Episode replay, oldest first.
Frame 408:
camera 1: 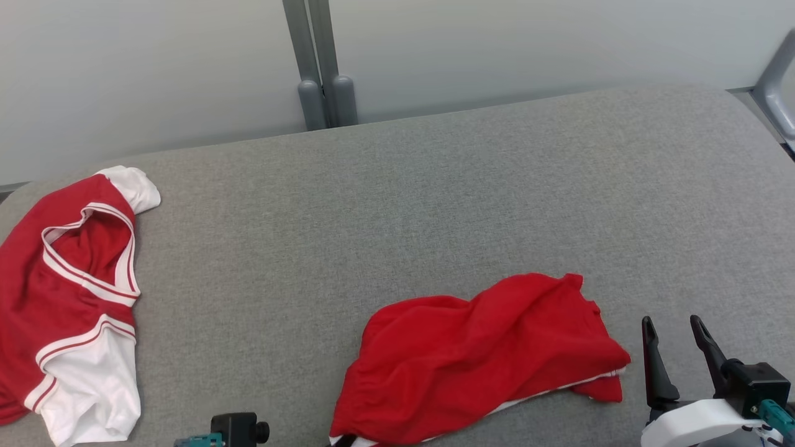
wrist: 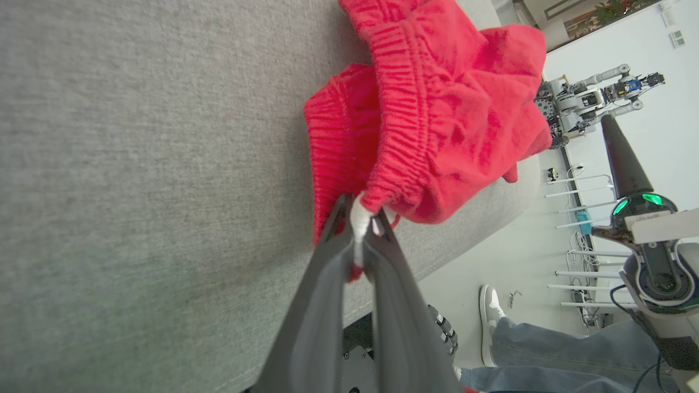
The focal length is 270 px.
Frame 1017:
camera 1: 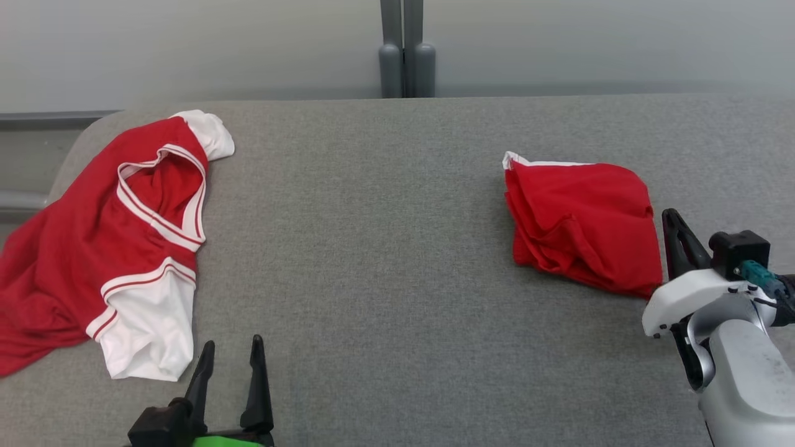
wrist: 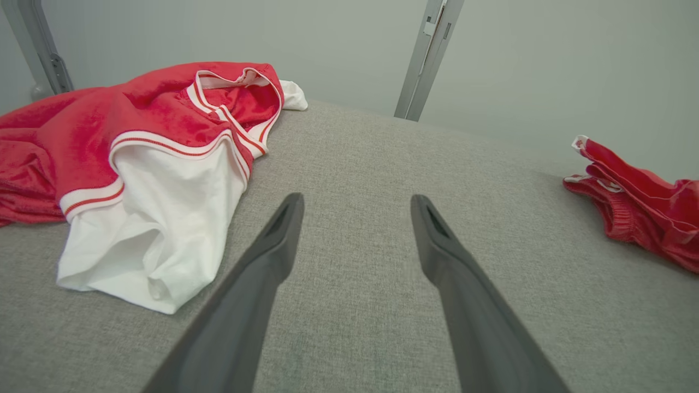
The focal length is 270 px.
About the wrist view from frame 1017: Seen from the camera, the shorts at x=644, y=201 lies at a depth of 9.9in.
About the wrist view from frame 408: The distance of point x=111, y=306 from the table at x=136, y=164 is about 1.7in.
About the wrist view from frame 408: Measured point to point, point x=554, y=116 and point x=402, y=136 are 125.8in apart.
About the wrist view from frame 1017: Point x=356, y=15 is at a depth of 24.4in.
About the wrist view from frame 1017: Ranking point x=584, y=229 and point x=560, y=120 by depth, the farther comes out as point x=560, y=120.
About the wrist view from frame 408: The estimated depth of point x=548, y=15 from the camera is 156.0in.
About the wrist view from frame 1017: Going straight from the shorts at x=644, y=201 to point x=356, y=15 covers 24.5in.
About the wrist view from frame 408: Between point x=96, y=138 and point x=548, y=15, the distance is 223.1in.
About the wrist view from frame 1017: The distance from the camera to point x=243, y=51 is 27.1in.
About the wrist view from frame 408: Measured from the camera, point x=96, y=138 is 2.9in away.
